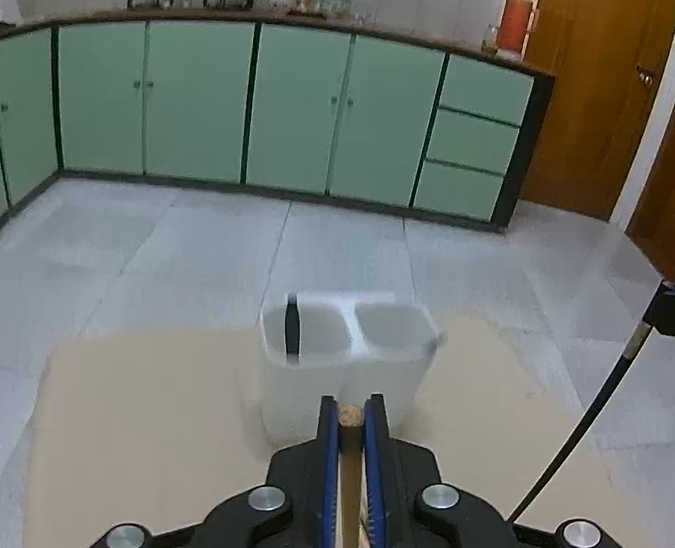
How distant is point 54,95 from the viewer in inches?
65.65

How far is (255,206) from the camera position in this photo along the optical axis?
1.898 m

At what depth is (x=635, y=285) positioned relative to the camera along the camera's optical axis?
6.190 feet

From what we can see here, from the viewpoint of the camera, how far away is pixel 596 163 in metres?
2.319

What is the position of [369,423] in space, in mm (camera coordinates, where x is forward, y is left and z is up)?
(105, -8, -36)

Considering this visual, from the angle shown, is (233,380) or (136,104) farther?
(136,104)

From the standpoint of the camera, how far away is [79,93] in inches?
66.32

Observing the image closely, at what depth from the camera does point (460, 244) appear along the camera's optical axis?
1.891 meters

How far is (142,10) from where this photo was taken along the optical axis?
1.557 meters

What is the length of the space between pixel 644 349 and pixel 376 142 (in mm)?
1366

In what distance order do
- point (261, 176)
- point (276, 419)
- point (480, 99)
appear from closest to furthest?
point (276, 419) → point (480, 99) → point (261, 176)

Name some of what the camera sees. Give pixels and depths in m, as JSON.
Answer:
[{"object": "tan cardboard sheet", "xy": [149, 455], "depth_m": 0.370}]

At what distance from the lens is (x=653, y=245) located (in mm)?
2279

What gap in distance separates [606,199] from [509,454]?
2.581 m

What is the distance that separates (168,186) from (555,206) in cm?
213.5

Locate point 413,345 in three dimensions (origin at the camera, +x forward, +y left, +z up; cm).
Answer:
(41.7, -7.1, -6.6)

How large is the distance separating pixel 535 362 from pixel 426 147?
968 mm

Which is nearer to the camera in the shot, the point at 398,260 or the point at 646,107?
the point at 398,260
